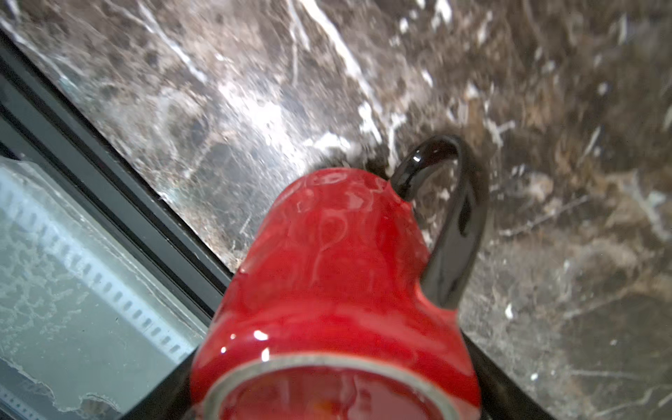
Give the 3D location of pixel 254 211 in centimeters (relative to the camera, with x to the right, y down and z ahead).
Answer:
(-5.4, 0.3, 15.6)

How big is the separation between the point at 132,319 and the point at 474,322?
286 millimetres

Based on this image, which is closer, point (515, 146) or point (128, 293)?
point (515, 146)

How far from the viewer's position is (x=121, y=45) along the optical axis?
133 mm

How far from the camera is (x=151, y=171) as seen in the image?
160mm

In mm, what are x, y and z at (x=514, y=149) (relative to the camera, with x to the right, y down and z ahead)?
(88, -27, 115)

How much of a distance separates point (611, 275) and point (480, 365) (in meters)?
0.122

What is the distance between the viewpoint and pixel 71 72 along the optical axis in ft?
0.475

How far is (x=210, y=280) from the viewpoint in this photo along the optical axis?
0.185 m

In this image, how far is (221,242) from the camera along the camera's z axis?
17.0cm

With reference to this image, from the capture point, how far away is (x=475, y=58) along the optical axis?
4.16 inches

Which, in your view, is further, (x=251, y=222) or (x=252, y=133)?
(x=251, y=222)

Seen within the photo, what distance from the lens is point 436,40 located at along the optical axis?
106mm

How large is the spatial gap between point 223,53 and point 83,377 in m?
0.379

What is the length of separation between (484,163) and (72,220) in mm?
289

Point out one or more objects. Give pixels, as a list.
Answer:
- glossy red ceramic mug (338, 261)

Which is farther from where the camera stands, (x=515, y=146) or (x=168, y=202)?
(x=168, y=202)

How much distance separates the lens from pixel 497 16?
99 millimetres
